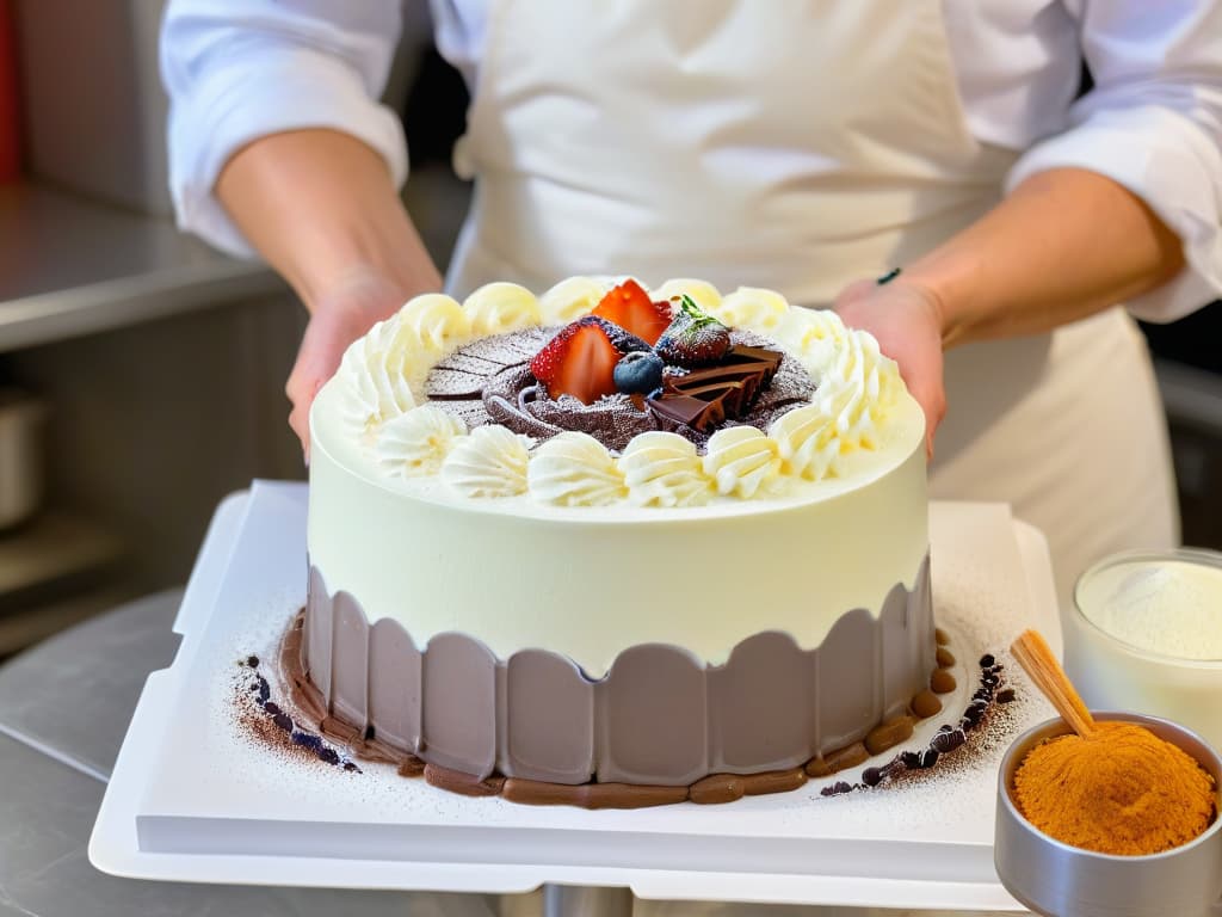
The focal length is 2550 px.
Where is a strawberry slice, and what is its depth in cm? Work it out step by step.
Pixel: (579, 361)
Edge pixels: (547, 388), (617, 328)
Size in the image = sqrt((617 - 547)**2 + (388 - 328)**2) = 92 px
Real size ~ 3.7 cm
Distance from the camera = focal length * real size / size in the image = 2550 * 3.7 / 92 = 102.6 cm
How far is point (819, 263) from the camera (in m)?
1.253
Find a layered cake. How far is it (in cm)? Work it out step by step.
Pixel: (619, 542)
Edge pixels: (312, 537), (927, 552)
Size in the image = sqrt((927 - 312)**2 + (552 - 537)**2) = 615 px
Real size ~ 23.9 cm
Distance from the camera = focal length * real size / size in the image = 2550 * 23.9 / 615 = 99.1 cm
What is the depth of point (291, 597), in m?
1.114
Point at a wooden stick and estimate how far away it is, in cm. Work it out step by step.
Pixel: (1053, 681)
Edge pixels: (1020, 634), (1088, 734)
Size in the image = sqrt((1088 - 1020)**2 + (734 - 634)**2) = 121 px
Real size ~ 4.3 cm
Distance from the camera = focal length * real size / size in the image = 2550 * 4.3 / 121 = 90.6 cm
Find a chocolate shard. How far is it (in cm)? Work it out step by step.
Pixel: (718, 388)
Edge pixels: (659, 414), (782, 357)
Size in the image = sqrt((782 - 659)**2 + (414 - 357)**2) = 136 px
Real size ~ 5.5 cm
Distance from the camera = focal length * real size / size in the image = 2550 * 5.5 / 136 = 103.1 cm
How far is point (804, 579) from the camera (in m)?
0.977
